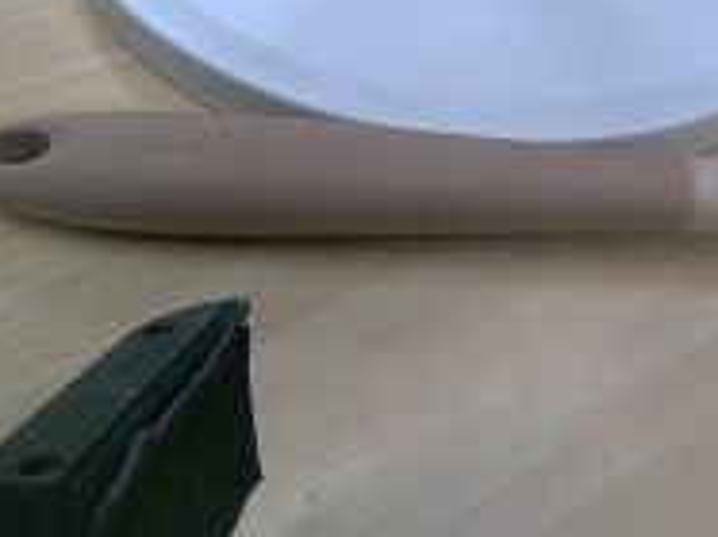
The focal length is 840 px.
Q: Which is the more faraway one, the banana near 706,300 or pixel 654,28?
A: I'd need a view that shows the banana, and this one doesn't.
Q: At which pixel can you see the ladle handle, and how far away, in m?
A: 335,178, 0.152 m
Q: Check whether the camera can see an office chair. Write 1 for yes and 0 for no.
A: 0
